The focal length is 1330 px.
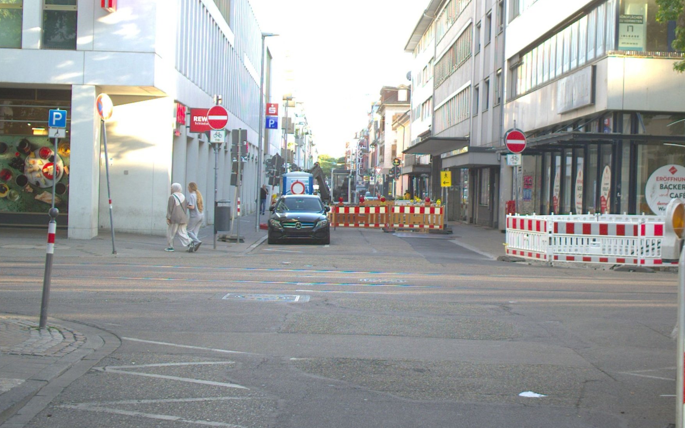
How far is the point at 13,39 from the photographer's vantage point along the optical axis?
33.5 m

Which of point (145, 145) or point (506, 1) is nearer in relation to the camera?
point (145, 145)

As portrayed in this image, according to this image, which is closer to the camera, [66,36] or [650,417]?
[650,417]

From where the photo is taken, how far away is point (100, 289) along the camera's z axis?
1945 cm

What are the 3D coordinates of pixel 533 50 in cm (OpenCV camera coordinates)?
(693, -588, 4819)

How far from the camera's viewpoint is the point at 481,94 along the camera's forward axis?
6734 cm

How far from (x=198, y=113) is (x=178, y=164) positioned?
4192 millimetres

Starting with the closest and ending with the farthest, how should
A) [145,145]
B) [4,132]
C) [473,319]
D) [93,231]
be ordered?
1. [473,319]
2. [93,231]
3. [145,145]
4. [4,132]

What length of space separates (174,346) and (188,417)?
394 cm

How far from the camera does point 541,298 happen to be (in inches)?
806

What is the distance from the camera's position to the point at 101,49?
32.9 meters

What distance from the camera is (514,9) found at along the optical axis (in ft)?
185

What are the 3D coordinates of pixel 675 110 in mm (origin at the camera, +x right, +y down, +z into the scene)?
(8330, -2578, 33272)

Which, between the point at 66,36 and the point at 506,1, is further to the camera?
the point at 506,1

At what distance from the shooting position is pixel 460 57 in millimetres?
79455

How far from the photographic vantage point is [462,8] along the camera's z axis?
7965 cm

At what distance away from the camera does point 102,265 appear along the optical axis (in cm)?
2515

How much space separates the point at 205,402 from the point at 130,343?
3.61m

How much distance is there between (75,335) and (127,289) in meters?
6.28

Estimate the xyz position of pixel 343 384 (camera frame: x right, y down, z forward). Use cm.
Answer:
(1, 135, 1064)

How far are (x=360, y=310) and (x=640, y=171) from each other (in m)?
18.4

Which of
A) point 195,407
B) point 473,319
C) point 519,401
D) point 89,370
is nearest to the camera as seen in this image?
point 195,407

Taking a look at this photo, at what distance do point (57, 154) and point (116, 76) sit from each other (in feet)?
15.4
